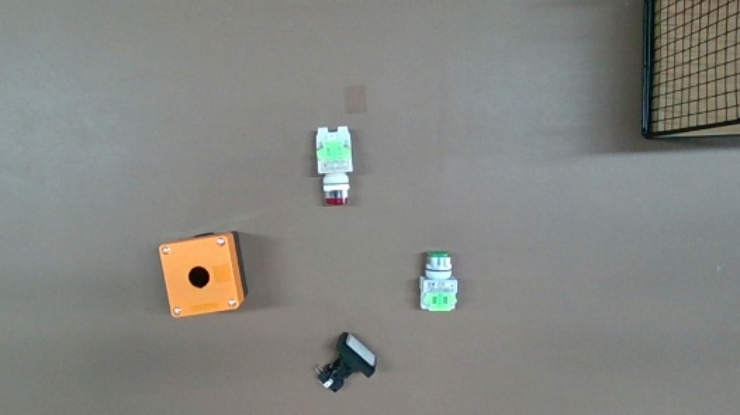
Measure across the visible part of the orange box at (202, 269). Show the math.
Actual size ≈ 7.9 cm
Edges: (197, 237), (209, 312)
Apparent size = √((209 - 197)² + (312 - 237)²) = 76 px
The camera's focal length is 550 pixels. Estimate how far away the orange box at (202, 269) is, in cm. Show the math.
Distance from the camera = focal length × actual size / apparent size = 550 × 7.9 / 76 = 57.2 cm
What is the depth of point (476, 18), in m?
0.59
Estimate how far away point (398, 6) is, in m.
0.59
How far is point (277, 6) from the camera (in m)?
0.59
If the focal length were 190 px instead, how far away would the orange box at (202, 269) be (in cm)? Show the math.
Distance from the camera = focal length × actual size / apparent size = 190 × 7.9 / 76 = 19.8 cm
